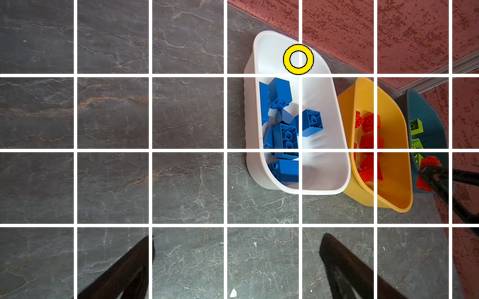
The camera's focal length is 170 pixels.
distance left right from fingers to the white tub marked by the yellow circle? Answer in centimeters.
12.1cm to the right
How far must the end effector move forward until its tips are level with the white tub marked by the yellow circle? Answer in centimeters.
approximately 29.7cm
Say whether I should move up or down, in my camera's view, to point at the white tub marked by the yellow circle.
up
